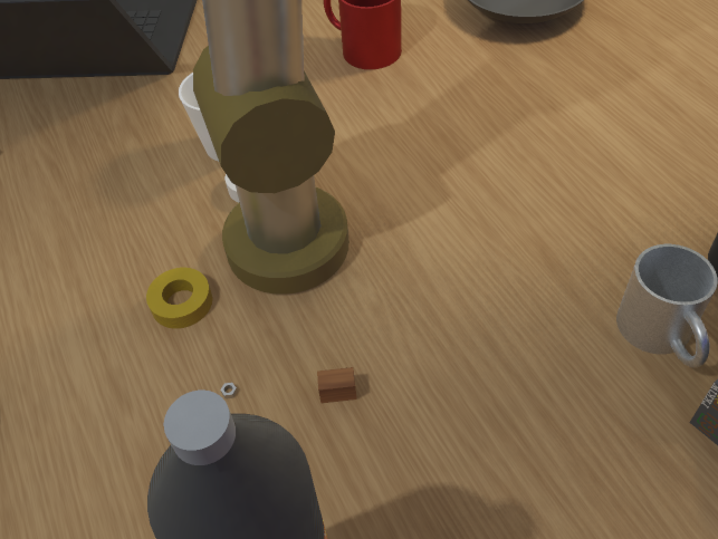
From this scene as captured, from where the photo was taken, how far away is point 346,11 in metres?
0.939

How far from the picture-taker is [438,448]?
2.156 feet

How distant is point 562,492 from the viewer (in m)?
0.628

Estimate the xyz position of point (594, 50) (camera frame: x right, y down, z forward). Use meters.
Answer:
(0.309, -0.288, 0.991)

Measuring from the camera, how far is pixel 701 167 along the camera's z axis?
84.8 centimetres

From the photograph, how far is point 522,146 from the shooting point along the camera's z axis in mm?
885

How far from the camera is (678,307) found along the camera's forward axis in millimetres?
646

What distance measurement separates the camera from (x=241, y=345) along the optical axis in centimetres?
73.3

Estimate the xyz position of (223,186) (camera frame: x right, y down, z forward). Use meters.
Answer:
(-0.158, -0.097, 0.872)

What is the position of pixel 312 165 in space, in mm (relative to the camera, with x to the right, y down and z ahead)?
(-41, -91, 656)

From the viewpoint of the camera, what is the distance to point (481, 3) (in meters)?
1.059

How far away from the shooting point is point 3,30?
0.871 metres

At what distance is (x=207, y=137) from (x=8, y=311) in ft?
0.949

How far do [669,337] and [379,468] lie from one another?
284 millimetres
